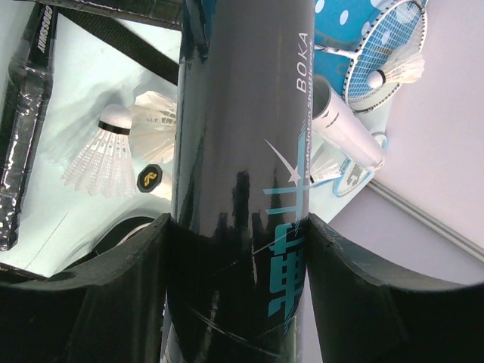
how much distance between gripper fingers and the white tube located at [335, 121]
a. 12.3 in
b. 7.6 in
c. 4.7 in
a.
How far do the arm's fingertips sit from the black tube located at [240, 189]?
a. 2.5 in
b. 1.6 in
b.
